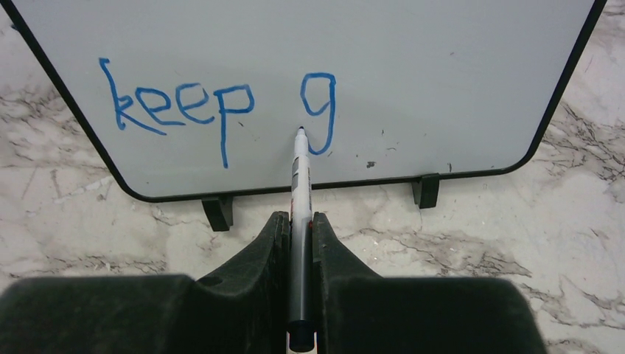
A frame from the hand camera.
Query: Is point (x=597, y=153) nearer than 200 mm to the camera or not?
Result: No
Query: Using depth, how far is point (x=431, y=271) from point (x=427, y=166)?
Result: They're about 83 mm apart.
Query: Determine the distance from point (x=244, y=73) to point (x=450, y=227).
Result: It comes to 192 mm.
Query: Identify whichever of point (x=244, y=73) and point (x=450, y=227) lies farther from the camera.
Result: Point (x=450, y=227) lies farther out.
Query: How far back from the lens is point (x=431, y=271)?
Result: I'd say 246 mm.
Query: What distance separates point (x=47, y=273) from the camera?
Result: 252 mm or so.
